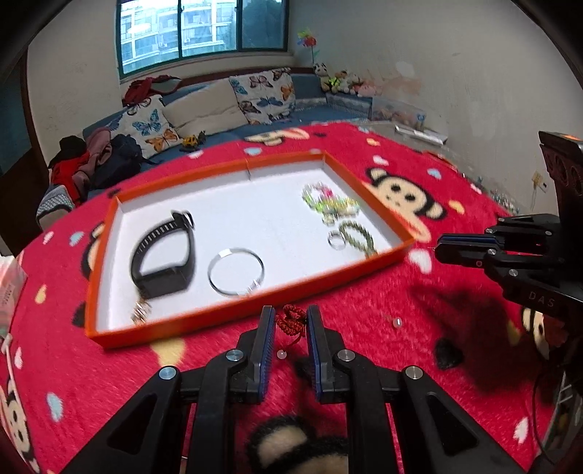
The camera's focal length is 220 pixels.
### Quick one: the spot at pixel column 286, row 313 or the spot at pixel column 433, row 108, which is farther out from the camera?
When the spot at pixel column 433, row 108 and the spot at pixel column 286, row 313 are compared by camera distance, the farther is the spot at pixel column 433, row 108.

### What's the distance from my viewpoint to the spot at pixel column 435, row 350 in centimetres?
The distance between the lens and the spot at pixel column 435, row 350 is 14.9 cm.

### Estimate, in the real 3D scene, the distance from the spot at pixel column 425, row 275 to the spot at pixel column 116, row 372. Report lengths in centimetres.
Measured in 3D, the distance from the spot at pixel column 425, row 275 to the spot at pixel column 116, row 372 is 30.3 cm.

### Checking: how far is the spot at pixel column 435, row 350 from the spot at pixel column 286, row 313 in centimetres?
A string stretched from the spot at pixel column 435, row 350 to the spot at pixel column 286, row 313 would measure 13.7 cm.

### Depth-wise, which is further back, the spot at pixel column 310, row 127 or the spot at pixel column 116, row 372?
In terms of distance to the camera, between the spot at pixel column 310, row 127 and the spot at pixel column 116, row 372 the larger belongs to the spot at pixel column 310, row 127.

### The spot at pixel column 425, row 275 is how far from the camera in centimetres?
Looking through the camera, the spot at pixel column 425, row 275 is about 20.4 cm away.

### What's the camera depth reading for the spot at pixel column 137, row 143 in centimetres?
The scene depth at the spot at pixel column 137, row 143 is 106.8 cm.

